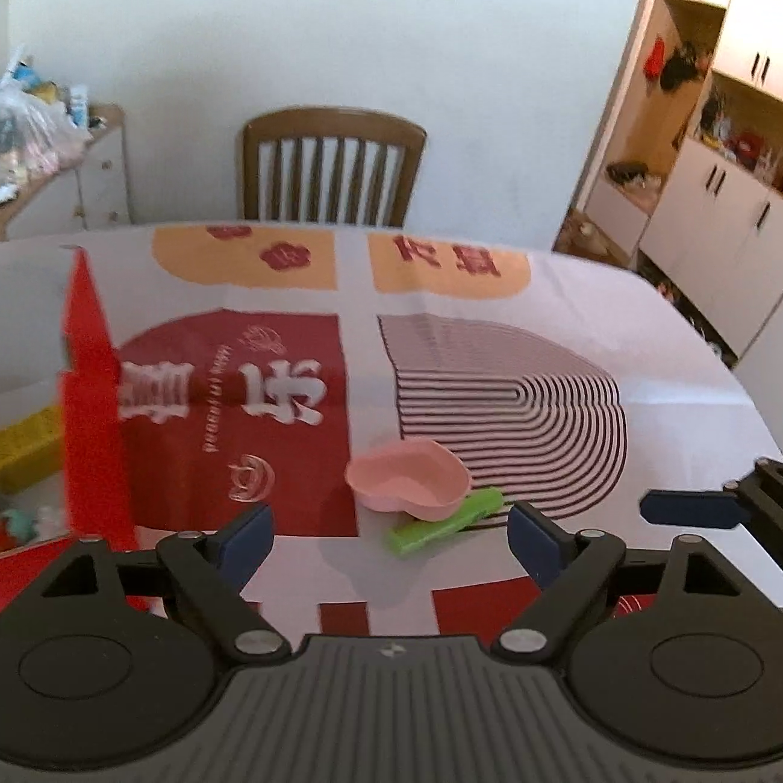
As the crow flies, the yellow block at <23, 452> to the pink bowl at <418, 477> is 0.256 meters.
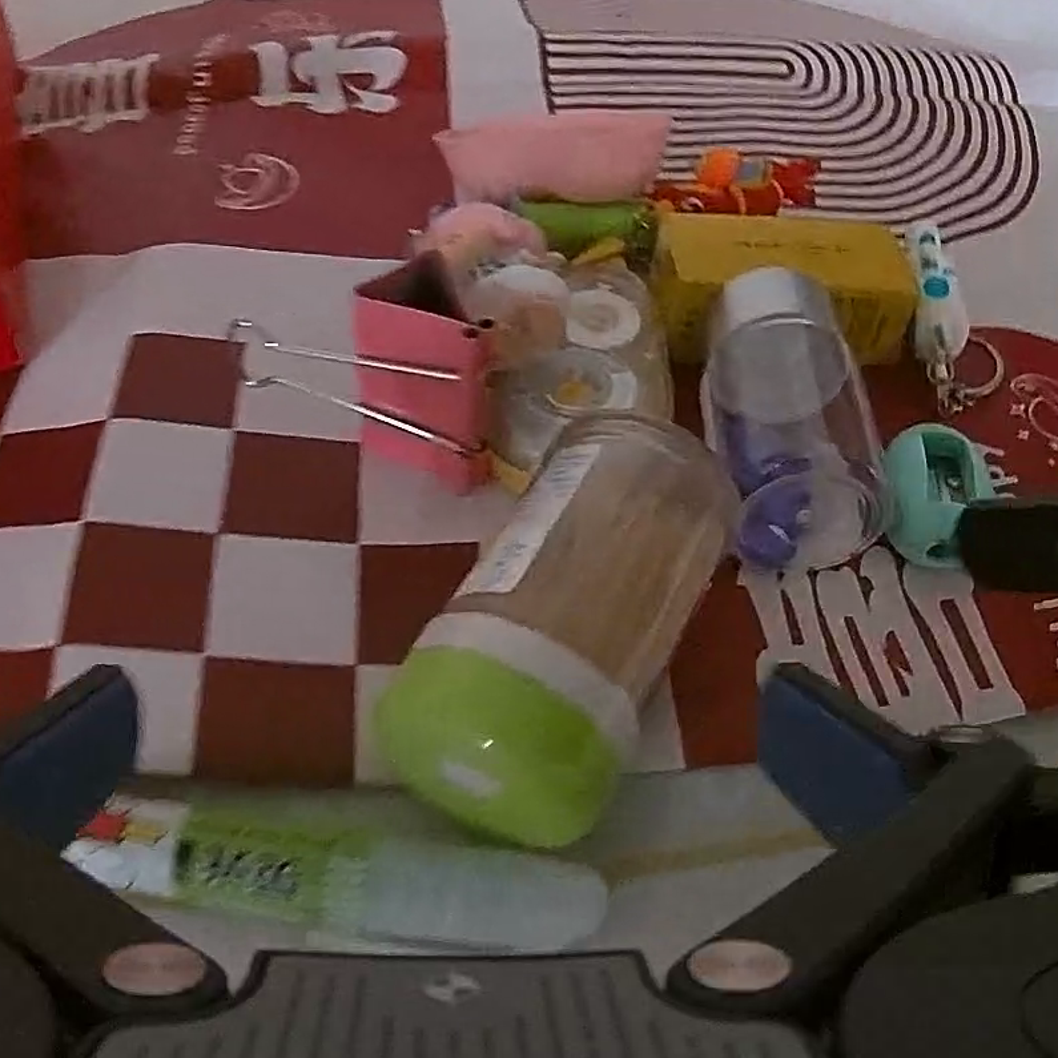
As the crow flies, the green-lidded jar at <507, 717> to the yellow box at <855, 261> is 0.167 meters.
